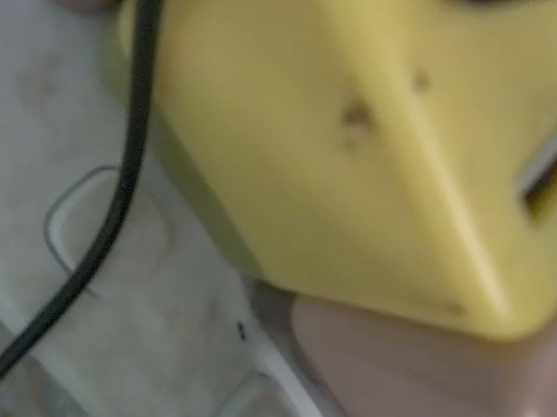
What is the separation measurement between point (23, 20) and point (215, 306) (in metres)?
0.047

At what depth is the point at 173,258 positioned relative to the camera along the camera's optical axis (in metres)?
0.073

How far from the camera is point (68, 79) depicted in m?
0.063

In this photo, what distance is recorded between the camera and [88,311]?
2.64 inches

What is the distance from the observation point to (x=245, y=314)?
0.266 feet

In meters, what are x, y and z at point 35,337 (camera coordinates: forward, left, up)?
(0.063, 0.034, -0.017)

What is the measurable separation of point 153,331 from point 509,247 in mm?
50

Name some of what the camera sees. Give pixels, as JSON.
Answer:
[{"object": "yellow adapter", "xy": [391, 130]}]

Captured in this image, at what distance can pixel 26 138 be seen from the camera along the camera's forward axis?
0.061 meters

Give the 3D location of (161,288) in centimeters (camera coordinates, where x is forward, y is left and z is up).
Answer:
(7.3, 1.8, -1.2)

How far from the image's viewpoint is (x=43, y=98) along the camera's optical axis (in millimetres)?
62

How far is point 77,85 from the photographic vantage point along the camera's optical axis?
2.52 inches

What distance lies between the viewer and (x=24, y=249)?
6.2 centimetres
